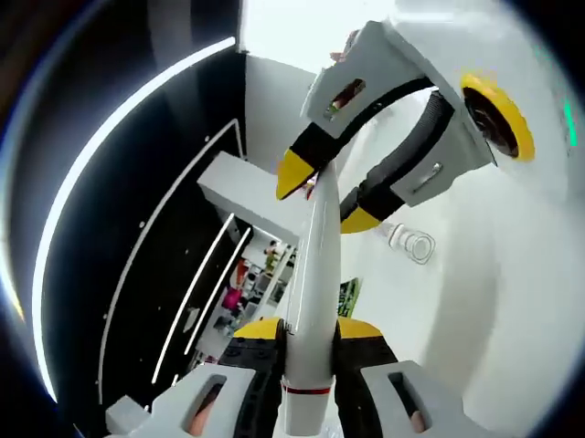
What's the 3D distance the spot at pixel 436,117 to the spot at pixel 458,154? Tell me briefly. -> 2.2 centimetres or so.
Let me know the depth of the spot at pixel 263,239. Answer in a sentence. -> The depth is 508.4 centimetres.
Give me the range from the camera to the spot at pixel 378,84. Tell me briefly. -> 6.5 centimetres, roughly.
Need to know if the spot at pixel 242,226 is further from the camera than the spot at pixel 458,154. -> yes
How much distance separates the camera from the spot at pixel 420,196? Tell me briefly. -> Roughly 9.9 centimetres.
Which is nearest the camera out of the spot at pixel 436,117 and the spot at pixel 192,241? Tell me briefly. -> the spot at pixel 436,117
